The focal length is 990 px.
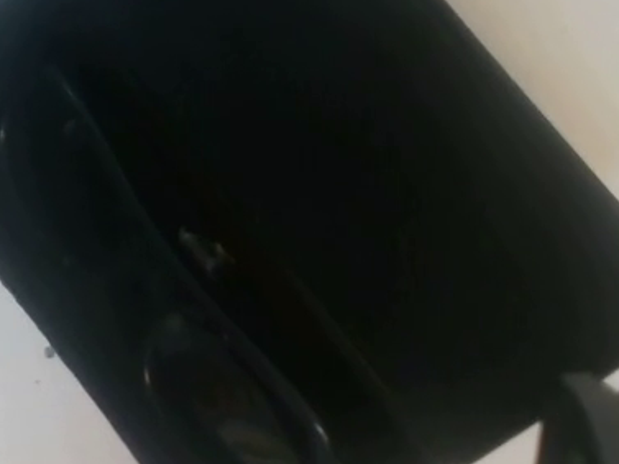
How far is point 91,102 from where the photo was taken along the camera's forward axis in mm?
255

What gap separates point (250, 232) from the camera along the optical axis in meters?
0.244

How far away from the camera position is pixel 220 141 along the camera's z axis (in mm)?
246

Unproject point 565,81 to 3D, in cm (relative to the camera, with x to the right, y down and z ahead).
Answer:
(6.6, -3.9, 26.8)

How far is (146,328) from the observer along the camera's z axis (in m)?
0.253

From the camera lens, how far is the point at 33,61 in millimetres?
261

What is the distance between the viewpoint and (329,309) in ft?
0.788

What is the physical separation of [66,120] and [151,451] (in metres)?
0.089

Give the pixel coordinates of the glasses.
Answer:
[209,399]

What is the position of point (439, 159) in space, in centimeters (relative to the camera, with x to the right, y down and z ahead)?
(3.0, -1.7, 23.3)

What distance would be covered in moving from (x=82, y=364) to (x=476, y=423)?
4.00 inches

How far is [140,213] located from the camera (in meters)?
0.252

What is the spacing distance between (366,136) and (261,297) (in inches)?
1.84

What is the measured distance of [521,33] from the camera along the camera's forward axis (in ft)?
0.890

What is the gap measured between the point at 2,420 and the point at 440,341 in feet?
0.453
